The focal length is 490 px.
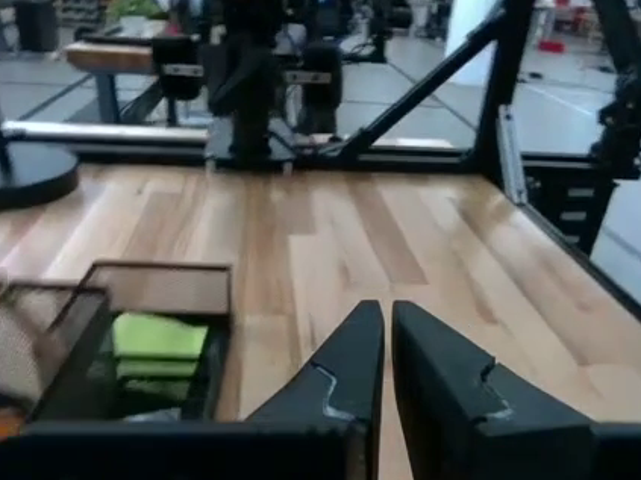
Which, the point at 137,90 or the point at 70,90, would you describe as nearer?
the point at 137,90

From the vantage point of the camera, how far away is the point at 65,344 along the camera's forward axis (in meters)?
0.224

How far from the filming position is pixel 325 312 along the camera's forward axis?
1.404 ft

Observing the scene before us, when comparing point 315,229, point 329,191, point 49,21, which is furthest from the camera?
point 49,21

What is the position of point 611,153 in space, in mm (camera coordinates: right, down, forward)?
(481, -143, 778)

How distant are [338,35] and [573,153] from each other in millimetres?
526

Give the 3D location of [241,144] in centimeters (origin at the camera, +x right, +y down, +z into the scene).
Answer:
(-11.3, -13.8, 71.9)

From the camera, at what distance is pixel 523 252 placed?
547mm

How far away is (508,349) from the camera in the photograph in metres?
0.397

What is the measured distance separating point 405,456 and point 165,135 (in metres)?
0.641

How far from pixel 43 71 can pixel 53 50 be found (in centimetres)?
51.1

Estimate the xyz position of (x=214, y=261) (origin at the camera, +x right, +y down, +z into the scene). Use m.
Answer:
(-0.104, 0.021, 0.495)

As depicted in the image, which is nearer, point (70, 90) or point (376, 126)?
point (376, 126)

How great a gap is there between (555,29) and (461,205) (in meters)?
5.023

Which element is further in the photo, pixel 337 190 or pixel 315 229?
pixel 337 190

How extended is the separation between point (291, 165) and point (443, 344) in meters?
0.652

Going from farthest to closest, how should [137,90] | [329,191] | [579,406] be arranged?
[137,90]
[329,191]
[579,406]

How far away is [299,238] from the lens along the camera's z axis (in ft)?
1.786

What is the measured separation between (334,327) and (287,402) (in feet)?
1.157

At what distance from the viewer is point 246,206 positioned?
613 millimetres

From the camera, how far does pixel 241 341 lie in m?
0.390

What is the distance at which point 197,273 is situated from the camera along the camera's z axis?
1.257 ft

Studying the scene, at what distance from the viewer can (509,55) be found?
0.677m
